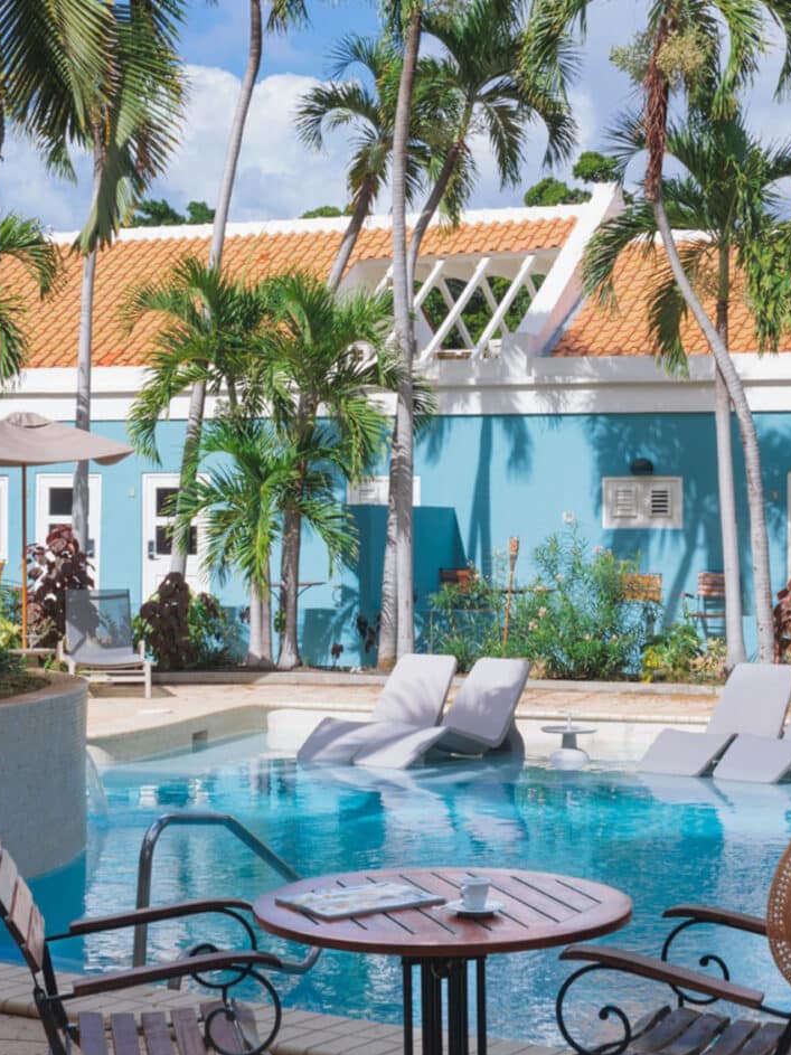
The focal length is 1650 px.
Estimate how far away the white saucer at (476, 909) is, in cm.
433.6
